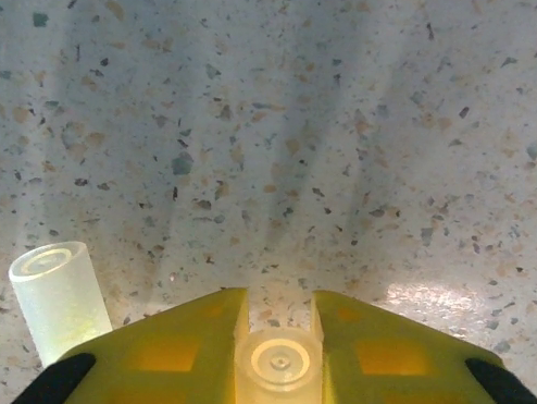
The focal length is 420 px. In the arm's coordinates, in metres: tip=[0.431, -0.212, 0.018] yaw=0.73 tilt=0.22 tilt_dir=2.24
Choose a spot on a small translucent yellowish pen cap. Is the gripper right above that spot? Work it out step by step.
Small translucent yellowish pen cap: pixel (278, 368)
Going straight down, the gripper lands at: (278, 302)
Gap right in the picture ≈ 0.000 m
Gap up in the picture ≈ -0.008 m
Picture right, in the arm's axes = (cos(yaw), sin(yaw)) = (cos(0.73), sin(0.73)) = (0.745, 0.667)
Picture up, in the arm's axes = (-sin(yaw), cos(yaw)) = (-0.667, 0.745)
Move = gap right × picture right + gap up × picture up = 0.000 × (0.745, 0.667) + (-0.008) × (-0.667, 0.745) = (0.005, -0.006) m
Goal = tip + move = (0.431, -0.212) + (0.005, -0.006) = (0.436, -0.218) m
Length of the move = √(0.005² + (-0.006)²) = 0.008 m
Lined up (within 0.02 m)? 0.008 < 0.02, so yes
